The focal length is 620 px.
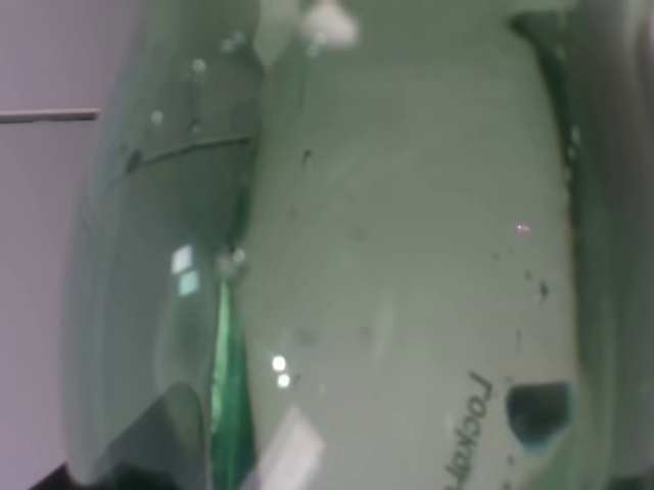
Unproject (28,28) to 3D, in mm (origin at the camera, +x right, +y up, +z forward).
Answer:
(-182, 131, 384)

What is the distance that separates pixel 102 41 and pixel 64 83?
3.5 centimetres

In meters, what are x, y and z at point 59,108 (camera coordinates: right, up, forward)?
(-0.167, 0.084, 0.394)

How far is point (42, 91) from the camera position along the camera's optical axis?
390 millimetres

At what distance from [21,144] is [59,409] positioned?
16.5 cm

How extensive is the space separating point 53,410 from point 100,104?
0.19 metres

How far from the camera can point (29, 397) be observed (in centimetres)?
37.7

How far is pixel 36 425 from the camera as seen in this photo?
0.38m

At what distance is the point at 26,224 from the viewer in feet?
1.26

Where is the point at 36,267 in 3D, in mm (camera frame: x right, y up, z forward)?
(-178, -16, 385)

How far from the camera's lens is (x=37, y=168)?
388 mm

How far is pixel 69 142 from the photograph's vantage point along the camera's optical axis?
39.6 cm

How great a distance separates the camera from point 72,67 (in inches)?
15.46

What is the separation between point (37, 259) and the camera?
385mm

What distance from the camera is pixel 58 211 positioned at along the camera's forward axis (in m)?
0.39
